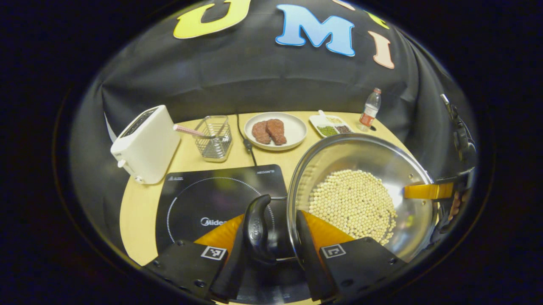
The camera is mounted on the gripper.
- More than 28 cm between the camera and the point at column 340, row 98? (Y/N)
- Y
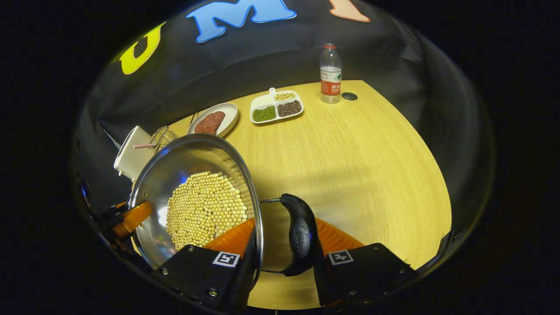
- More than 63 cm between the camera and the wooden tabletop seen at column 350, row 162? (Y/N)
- N
